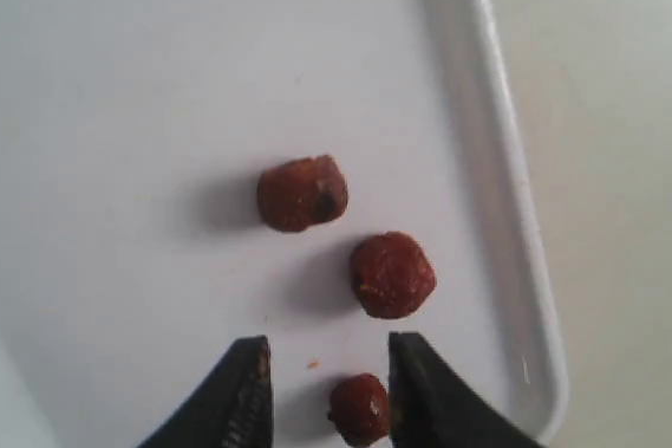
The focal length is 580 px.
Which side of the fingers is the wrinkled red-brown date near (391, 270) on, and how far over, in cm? Right by 2.0 centimetres.
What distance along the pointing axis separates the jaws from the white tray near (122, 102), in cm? Approx. 6.8 centimetres.
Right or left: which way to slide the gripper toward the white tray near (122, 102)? Left.
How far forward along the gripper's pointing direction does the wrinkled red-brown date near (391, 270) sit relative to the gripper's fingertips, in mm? Approx. 63 millimetres.
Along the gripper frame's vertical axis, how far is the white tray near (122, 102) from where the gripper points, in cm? Up by 4.5 centimetres.
